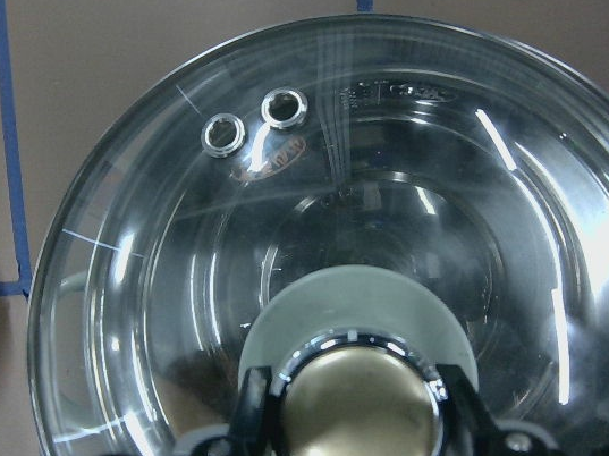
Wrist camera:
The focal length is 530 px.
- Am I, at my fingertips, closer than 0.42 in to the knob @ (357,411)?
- no
